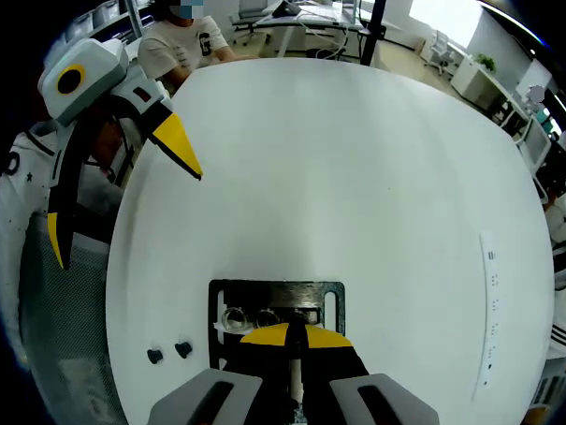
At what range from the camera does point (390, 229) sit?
0.213 metres

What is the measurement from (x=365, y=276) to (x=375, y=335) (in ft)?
0.224

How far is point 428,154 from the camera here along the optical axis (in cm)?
26.3

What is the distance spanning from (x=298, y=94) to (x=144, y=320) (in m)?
0.425

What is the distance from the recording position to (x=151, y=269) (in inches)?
7.89

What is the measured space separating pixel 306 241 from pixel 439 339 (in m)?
0.220

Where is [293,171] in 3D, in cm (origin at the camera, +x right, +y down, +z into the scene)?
(1.3, -5.1, 24.7)

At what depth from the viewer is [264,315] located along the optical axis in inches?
5.42

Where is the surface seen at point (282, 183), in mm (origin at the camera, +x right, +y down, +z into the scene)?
(-1, -35, 240)

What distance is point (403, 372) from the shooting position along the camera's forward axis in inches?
5.59

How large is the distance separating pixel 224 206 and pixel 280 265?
0.315 ft

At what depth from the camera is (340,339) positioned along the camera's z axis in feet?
0.267

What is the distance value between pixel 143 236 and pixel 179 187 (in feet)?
0.271

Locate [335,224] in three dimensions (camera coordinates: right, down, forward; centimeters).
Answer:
(5.9, 1.3, 21.8)

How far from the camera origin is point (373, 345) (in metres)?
0.161

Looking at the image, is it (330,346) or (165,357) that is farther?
(165,357)

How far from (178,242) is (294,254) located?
0.454 feet

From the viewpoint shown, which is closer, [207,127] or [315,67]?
[207,127]

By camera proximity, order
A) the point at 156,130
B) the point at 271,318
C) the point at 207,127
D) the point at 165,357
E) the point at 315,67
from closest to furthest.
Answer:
the point at 156,130
the point at 271,318
the point at 165,357
the point at 207,127
the point at 315,67

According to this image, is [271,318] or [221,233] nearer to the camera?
[271,318]

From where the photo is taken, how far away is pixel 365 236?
211mm

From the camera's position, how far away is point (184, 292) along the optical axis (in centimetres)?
19.0

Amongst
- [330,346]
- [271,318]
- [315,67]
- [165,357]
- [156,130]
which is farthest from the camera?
[315,67]
